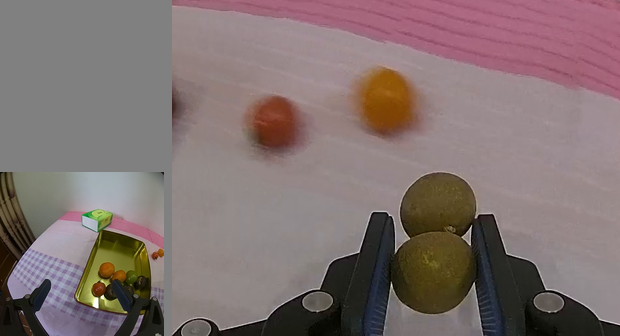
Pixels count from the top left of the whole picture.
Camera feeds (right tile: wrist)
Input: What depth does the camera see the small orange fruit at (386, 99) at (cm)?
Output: About 22.5 centimeters
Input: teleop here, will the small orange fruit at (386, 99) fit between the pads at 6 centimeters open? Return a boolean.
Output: True
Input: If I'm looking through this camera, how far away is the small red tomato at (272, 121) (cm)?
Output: About 21.6 centimeters
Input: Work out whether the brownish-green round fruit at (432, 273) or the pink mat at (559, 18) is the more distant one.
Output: The pink mat
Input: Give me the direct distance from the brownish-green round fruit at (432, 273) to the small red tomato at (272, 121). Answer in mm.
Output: About 151 millimeters
